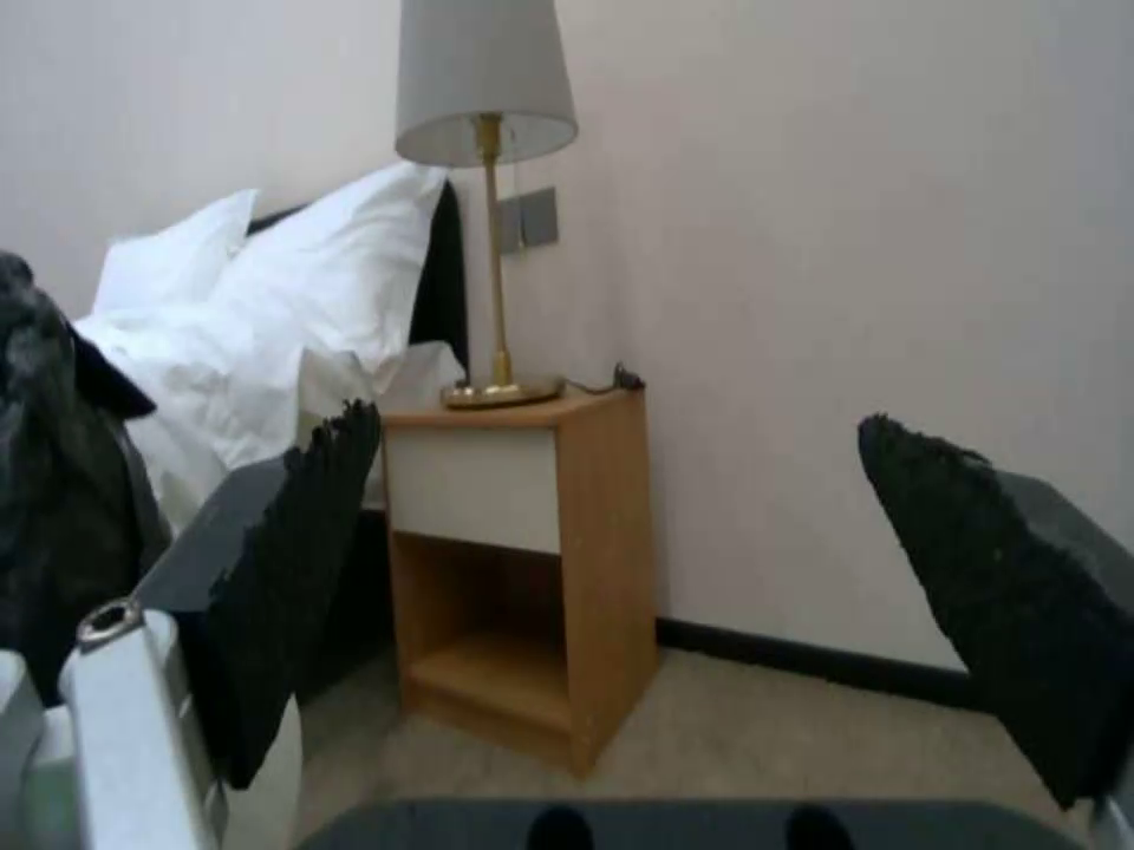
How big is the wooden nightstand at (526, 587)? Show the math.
Real span ~ 49.8 cm
Edges: (394, 596), (653, 579)
Span in the image = sqrt((653 - 394)**2 + (596 - 579)**2) = 260 px
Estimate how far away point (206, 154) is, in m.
1.85
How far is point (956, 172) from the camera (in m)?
0.90
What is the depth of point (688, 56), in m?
1.10
